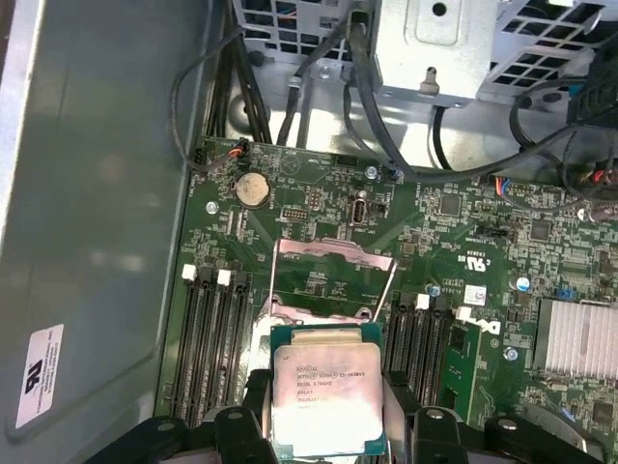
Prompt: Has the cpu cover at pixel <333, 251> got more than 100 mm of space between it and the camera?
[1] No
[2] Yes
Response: [2]

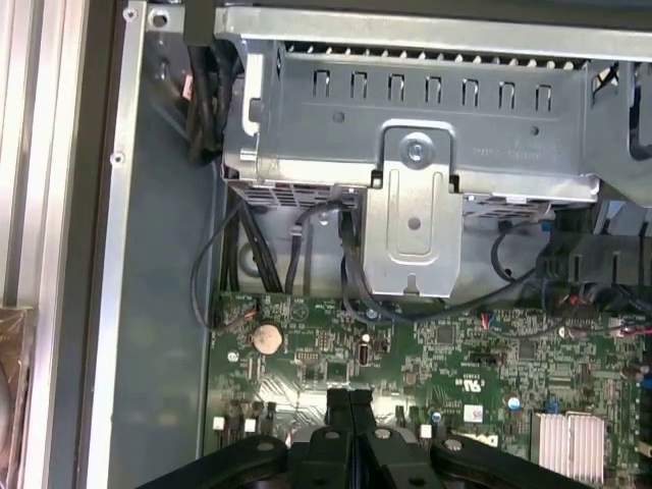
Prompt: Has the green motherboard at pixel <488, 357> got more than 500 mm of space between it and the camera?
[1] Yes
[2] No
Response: [2]

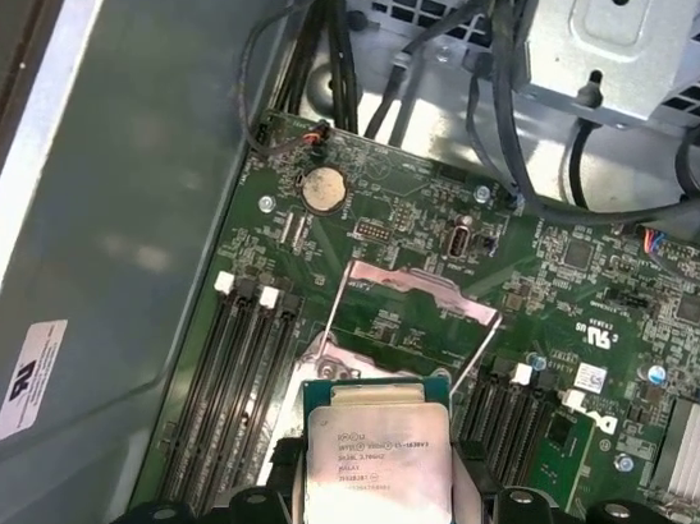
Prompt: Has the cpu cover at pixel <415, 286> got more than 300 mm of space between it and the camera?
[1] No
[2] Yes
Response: [1]

